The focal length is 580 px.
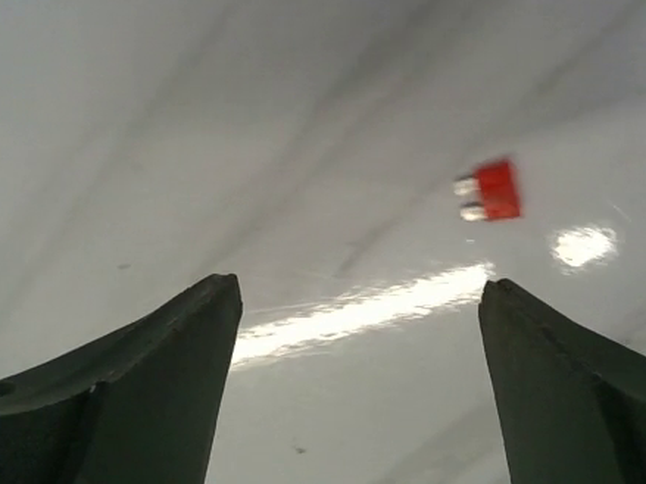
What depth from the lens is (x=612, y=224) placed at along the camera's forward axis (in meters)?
0.185

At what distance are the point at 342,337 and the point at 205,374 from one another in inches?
4.01

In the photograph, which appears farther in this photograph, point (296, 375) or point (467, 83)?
point (296, 375)

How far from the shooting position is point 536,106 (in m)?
0.174

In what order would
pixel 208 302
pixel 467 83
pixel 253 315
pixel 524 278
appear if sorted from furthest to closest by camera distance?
pixel 253 315 → pixel 524 278 → pixel 467 83 → pixel 208 302

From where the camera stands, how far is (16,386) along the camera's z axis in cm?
8.2

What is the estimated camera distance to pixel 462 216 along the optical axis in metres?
0.193

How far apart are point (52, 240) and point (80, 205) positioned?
20 millimetres

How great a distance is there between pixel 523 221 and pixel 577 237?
1.9 centimetres

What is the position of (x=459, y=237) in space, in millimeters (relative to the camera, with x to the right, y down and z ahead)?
(47, -2, 196)

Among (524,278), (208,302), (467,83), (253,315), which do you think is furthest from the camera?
(253,315)

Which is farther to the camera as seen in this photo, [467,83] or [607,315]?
[607,315]

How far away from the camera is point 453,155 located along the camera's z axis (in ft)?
0.606

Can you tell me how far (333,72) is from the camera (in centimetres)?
18.1

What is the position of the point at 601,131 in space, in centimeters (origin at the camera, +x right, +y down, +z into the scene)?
(8.7, -3.5, 17.4)

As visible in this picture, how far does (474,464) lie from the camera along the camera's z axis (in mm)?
234

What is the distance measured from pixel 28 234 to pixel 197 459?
0.142 m

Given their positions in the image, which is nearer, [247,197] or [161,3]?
[161,3]

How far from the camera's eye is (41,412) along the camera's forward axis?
65 millimetres

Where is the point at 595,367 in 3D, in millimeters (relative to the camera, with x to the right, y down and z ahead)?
(41, 19, 84)

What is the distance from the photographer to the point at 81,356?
9.5 centimetres

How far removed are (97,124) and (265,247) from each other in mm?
71

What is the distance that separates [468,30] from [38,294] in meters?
0.188
